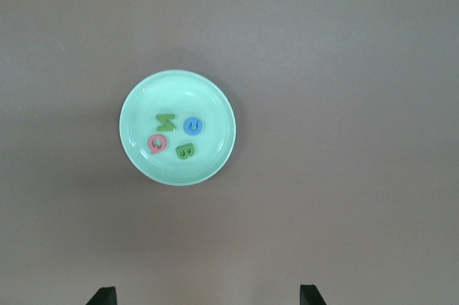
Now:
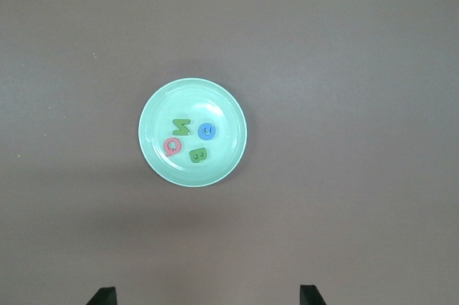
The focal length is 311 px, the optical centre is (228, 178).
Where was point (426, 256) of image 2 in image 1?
[415, 239]
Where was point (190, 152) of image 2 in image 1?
[177, 149]
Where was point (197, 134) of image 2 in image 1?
[182, 129]
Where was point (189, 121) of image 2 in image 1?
[174, 116]
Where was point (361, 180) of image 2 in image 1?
[353, 169]
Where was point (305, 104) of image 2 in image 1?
[296, 93]
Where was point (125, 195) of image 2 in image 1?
[111, 195]
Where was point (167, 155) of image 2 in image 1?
[152, 153]
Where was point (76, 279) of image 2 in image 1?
[69, 278]
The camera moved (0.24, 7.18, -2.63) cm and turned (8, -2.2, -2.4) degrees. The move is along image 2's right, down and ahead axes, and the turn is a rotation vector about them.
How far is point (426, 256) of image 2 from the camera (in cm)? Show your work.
In image 1: (415, 239)
Lens distortion: small
Corrected for the turn = (415, 239) rotated by (-8, 2.2, 2.4) degrees = (436, 297)
Shift in y = 297 - 256 = 41 px
Pixels from centre = 297 - 178 = 119 px
Depth = (focal length * move down - pixels from centre * move ahead) / shift = (311 * 7.18 - 119 * (-2.63)) / 41 = (2232.98 - (-312.97)) / 41 = 2545.95 / 41 = 62.1 cm
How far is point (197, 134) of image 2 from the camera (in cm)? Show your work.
In image 1: (182, 129)
Lens distortion: small
Corrected for the turn = (182, 129) rotated by (-8, 2.2, 2.4) degrees = (196, 171)
Shift in y = 171 - 134 = 37 px
Pixels from centre = 171 - 178 = -7 px
Depth = (focal length * move down - pixels from centre * move ahead) / shift = (311 * 7.18 - (-7) * (-2.63)) / 37 = (2232.98 - 18.41) / 37 = 2214.57 / 37 = 59.9 cm
